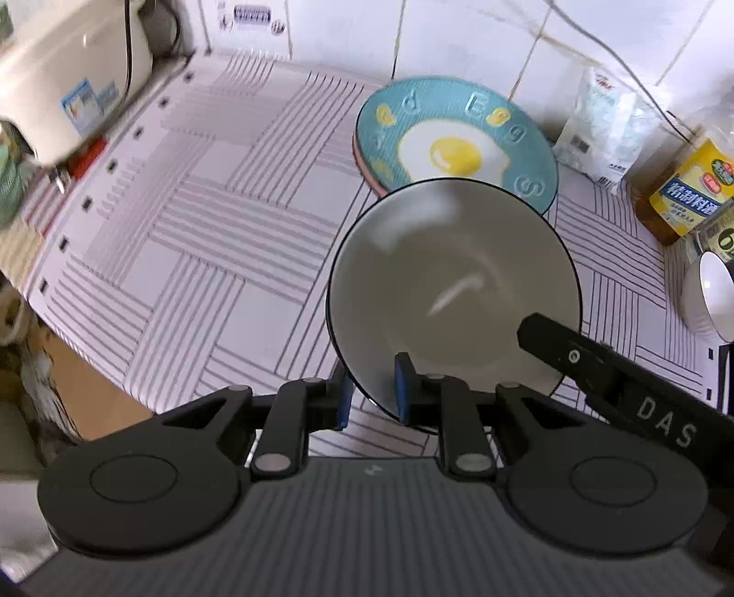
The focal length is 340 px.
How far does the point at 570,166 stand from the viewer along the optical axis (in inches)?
13.32

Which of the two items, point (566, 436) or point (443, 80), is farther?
point (443, 80)

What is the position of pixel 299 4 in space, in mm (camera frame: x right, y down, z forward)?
(-88, -358, 301)

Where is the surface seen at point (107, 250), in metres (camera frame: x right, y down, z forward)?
(-0.269, -0.045, 0.270)

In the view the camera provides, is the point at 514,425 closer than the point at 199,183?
Yes

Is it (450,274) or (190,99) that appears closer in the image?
(450,274)

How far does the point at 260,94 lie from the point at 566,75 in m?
0.360

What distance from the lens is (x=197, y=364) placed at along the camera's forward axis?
0.822 feet

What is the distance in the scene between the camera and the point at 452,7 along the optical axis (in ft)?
0.854

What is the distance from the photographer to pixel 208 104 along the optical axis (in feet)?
1.116

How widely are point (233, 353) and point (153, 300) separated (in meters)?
0.093

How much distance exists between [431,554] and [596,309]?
0.319 meters

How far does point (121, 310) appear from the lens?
25.3 cm

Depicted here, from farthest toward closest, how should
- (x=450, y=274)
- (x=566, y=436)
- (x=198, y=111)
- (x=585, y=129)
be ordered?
(x=198, y=111), (x=585, y=129), (x=450, y=274), (x=566, y=436)

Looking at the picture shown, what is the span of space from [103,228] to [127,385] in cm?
17.2

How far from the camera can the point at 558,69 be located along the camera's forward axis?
0.908 feet

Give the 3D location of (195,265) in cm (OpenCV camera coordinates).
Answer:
(-15.5, -2.6, 27.4)

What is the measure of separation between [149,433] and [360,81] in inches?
16.77

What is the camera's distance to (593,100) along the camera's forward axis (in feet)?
0.842

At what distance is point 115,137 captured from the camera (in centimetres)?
32.1

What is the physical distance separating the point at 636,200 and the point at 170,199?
1.830 ft

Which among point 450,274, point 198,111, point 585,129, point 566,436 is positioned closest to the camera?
point 566,436

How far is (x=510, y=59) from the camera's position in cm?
29.5
